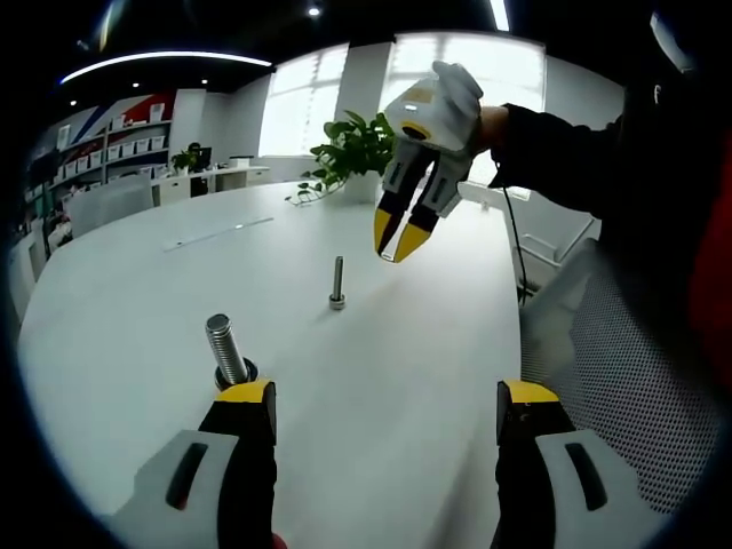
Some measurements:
Under 21 centimeters from the camera, the large upright bolt at pixel (230,349)?
a. No
b. Yes
b. Yes
Give the depth of the surface at (389,225) relative to the camera.
a. 6 centimeters
b. 25 centimeters
c. 3 centimeters
d. 12 centimeters
b. 25 centimeters
hey which is further back, the surface at (430,280) or the surface at (379,342)
a. the surface at (430,280)
b. the surface at (379,342)
a. the surface at (430,280)
Quick one: depth of the surface at (254,125)?
a. 873 centimeters
b. 553 centimeters
c. 350 centimeters
c. 350 centimeters
Please report the distance between the lens and the surface at (456,120).
a. 15 centimeters
b. 72 centimeters
c. 33 centimeters
a. 15 centimeters
